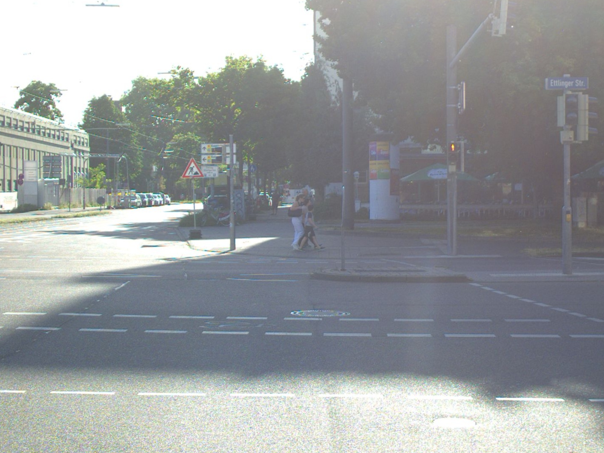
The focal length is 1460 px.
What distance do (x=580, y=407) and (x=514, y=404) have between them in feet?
1.72

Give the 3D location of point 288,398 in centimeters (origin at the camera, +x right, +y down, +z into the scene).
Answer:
(-10, 132, 1131)

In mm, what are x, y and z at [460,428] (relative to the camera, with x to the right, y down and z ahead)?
(1084, 1366, 9959)

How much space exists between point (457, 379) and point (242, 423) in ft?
10.1

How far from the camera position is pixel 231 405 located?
1101cm

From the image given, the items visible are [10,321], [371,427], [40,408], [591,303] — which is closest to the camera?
[371,427]

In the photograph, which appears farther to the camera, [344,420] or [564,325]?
[564,325]

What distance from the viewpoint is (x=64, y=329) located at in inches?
651

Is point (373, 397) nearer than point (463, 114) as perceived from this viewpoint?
Yes

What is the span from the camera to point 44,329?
54.1 feet

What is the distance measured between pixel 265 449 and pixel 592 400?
3.55 meters

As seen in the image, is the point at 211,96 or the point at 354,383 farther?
the point at 211,96

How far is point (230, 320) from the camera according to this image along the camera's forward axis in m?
18.1

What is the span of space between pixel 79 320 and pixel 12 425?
776 centimetres

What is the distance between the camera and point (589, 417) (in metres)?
10.8

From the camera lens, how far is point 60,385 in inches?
470

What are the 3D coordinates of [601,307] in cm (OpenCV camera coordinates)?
(408, 110, 1985)

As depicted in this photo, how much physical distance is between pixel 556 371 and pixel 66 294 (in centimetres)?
992

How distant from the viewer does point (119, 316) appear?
18.4 m

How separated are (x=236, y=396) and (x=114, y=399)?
0.99 metres

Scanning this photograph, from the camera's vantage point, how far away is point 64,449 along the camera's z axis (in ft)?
29.5

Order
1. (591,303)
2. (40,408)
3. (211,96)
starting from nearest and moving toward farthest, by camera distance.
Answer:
(40,408)
(591,303)
(211,96)

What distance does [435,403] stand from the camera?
11298 mm
